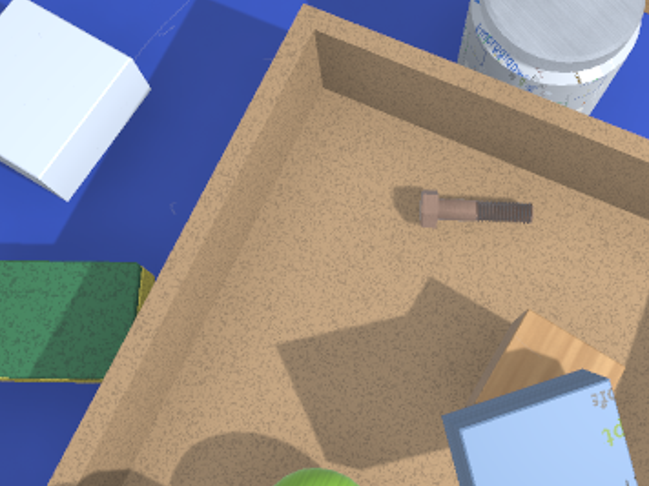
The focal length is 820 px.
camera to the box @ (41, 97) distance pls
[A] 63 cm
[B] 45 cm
B
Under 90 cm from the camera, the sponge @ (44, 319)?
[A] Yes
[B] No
A
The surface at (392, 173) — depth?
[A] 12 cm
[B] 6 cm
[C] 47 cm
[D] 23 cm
C
